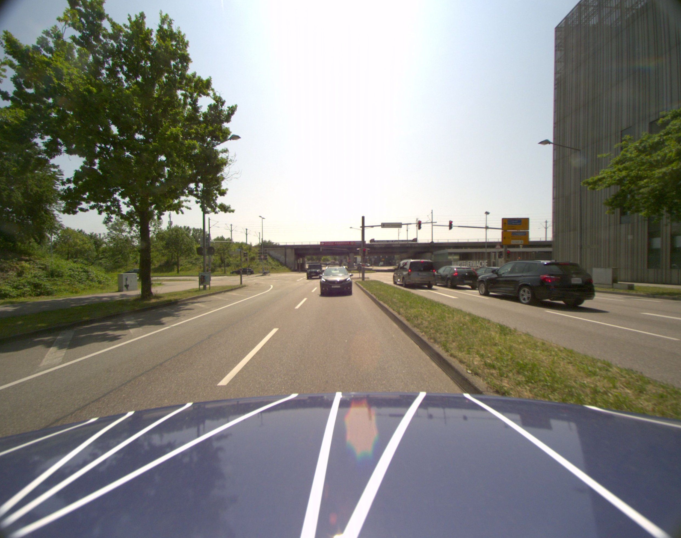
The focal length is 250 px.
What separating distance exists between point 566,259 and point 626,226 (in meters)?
5.89

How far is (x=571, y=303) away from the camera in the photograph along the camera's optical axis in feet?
27.8

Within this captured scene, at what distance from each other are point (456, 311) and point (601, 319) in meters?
3.90

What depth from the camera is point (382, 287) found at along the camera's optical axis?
15.1 meters

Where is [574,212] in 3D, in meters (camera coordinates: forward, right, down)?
(25.04, 23.38, -5.69)

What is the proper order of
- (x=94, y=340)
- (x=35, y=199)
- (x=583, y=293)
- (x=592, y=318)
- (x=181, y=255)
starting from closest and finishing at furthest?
(x=94, y=340) < (x=592, y=318) < (x=583, y=293) < (x=35, y=199) < (x=181, y=255)

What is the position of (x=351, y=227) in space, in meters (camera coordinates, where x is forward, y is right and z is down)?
(56.32, 2.30, -9.34)

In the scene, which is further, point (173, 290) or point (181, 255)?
point (181, 255)

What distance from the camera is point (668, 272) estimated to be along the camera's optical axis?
1797 centimetres

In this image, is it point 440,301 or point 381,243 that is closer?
point 440,301

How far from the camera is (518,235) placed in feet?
78.7

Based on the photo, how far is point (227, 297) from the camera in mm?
14240

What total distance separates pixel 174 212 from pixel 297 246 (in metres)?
52.4

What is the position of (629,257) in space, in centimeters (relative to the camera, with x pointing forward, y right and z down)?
(2032, 2342, -91)

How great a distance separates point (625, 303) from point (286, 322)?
14.3 meters

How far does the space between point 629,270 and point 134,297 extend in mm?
35439

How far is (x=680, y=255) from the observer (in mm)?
17397

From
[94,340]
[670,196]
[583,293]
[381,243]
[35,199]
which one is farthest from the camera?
[381,243]

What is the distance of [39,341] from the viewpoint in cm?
624

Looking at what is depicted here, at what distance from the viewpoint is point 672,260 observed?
58.4ft

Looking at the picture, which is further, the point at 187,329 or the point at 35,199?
the point at 35,199

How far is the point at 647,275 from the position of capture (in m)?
19.2

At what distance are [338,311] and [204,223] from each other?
506 inches
